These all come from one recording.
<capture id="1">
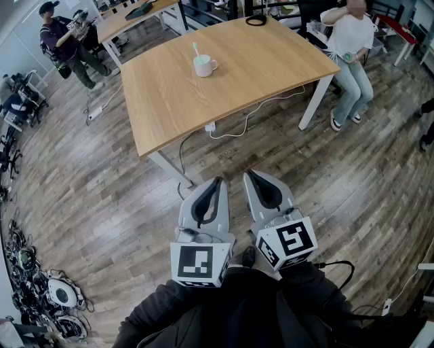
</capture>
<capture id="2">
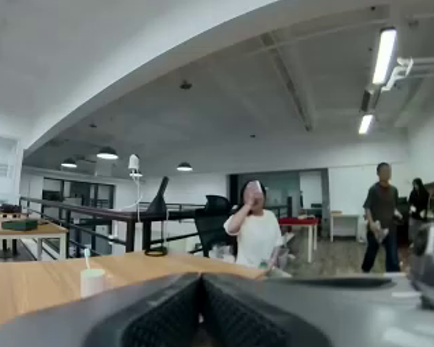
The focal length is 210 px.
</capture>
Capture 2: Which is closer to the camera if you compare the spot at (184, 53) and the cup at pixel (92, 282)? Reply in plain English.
The cup at pixel (92, 282), by the look of it.

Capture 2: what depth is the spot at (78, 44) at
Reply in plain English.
Around 2.45 meters.

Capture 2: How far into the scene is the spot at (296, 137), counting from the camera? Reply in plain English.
Close to 5.75 meters.

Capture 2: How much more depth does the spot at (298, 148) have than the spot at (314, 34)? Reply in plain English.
It's 3.49 meters farther away.

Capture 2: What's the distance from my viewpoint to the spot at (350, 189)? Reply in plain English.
5.40 meters or so.

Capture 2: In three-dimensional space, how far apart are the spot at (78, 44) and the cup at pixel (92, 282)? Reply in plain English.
Roughly 3.49 meters in a straight line.

